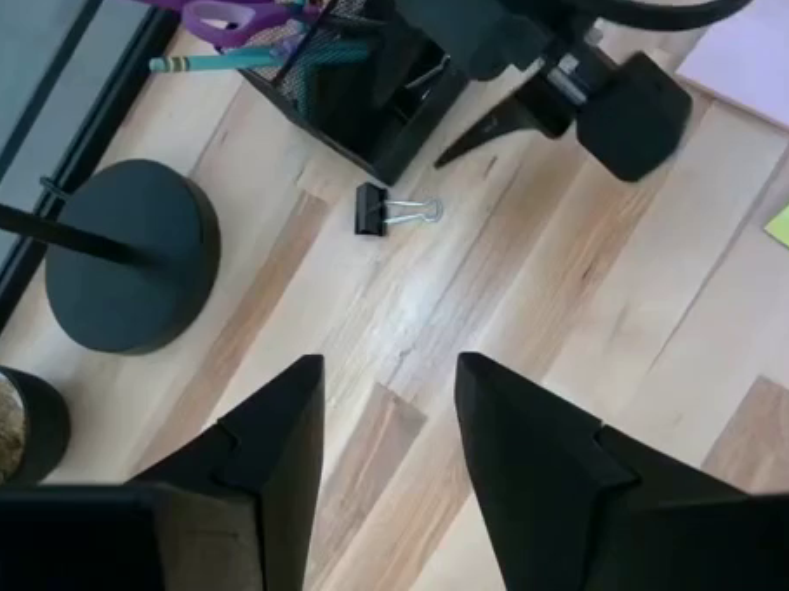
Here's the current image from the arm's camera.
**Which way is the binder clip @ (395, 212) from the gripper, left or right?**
Right

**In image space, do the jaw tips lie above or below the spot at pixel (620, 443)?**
Above

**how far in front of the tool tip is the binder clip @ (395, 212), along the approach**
10.8 inches

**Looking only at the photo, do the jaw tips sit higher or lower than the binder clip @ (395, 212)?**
Lower

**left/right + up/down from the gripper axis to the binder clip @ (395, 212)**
Right by 0.9 inches and down by 1.2 inches

